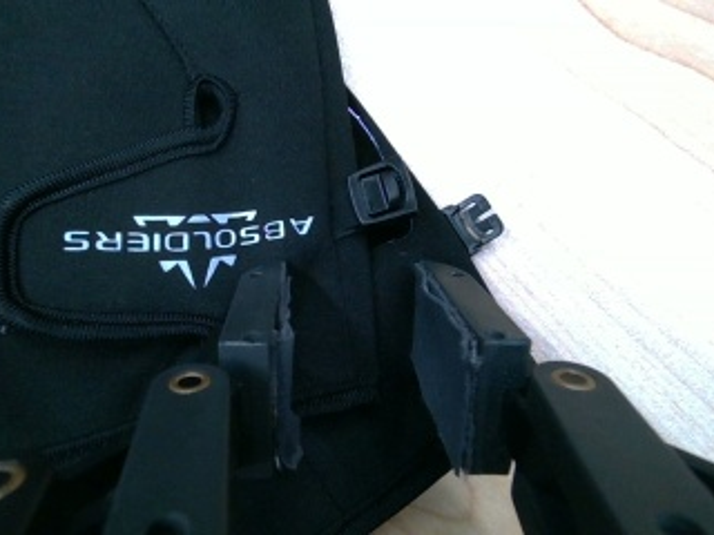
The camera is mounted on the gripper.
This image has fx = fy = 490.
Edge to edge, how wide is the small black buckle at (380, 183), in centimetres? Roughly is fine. 1
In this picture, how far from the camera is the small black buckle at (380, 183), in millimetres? 95
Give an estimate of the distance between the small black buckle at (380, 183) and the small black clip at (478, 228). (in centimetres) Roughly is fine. 4
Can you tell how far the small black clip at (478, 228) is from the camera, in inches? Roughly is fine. 5
